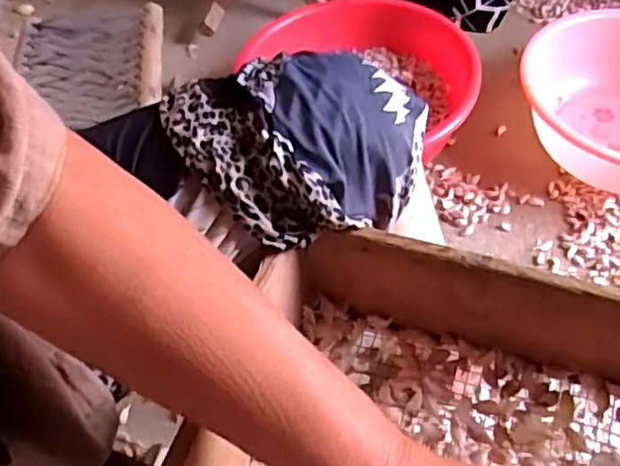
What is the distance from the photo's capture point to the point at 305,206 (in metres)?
0.41

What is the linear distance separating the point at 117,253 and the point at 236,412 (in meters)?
0.09

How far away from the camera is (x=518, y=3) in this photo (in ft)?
4.05

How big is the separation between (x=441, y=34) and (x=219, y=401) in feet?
2.83

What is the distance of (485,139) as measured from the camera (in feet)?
3.42

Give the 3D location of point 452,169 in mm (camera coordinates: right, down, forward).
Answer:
(227, -100, 996)

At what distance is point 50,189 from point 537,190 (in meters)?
0.84

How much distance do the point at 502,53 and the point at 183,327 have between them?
107.5cm

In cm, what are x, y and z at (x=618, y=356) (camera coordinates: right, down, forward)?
(20.9, 8.3, 42.0)

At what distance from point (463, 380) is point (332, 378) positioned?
0.19 meters

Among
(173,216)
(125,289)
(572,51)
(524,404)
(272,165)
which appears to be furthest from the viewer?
(572,51)

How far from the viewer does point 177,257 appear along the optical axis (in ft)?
1.00

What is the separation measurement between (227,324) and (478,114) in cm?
87.8

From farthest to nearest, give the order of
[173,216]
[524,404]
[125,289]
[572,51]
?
[572,51] → [524,404] → [173,216] → [125,289]

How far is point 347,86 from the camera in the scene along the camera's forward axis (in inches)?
16.40

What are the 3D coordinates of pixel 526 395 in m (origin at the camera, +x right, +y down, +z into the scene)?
(0.155, 0.116, 0.452)

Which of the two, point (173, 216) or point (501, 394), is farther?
point (501, 394)

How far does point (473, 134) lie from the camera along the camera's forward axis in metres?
1.05

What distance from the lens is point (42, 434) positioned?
1.249 feet

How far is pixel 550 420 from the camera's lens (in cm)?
43.8

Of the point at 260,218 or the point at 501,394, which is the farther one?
the point at 501,394

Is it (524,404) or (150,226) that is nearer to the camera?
(150,226)

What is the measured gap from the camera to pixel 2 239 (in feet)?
0.94
